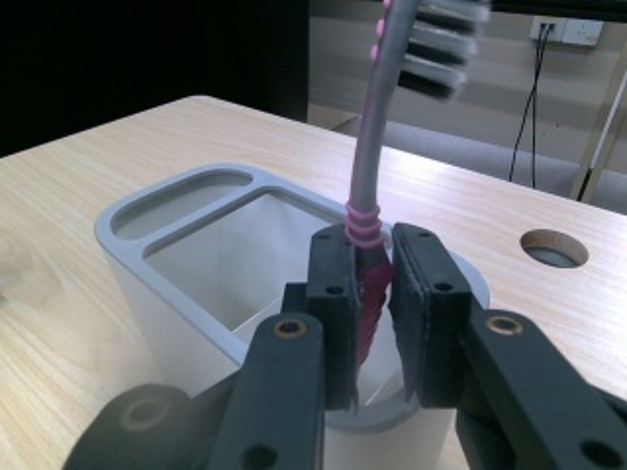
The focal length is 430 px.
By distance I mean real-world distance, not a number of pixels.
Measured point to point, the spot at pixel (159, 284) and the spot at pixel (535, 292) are 25.3 cm apart.
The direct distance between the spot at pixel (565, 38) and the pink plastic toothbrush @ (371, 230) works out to 137.5 cm.
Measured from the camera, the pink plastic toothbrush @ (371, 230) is 9.5 cm away.
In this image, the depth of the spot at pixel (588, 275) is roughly 30.1 cm.
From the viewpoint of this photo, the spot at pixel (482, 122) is 144.0 cm away.
